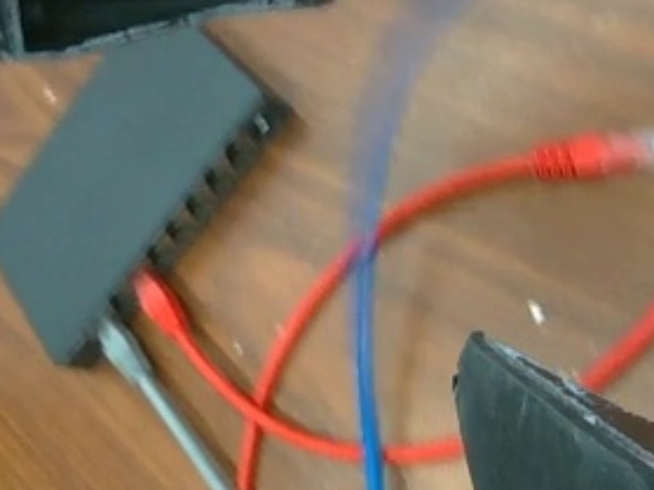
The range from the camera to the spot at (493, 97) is 0.353 metres.
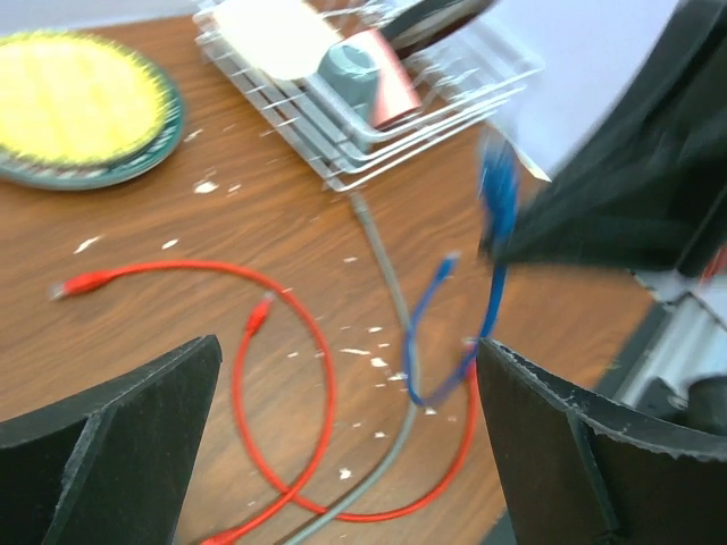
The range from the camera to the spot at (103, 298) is 0.381 metres.
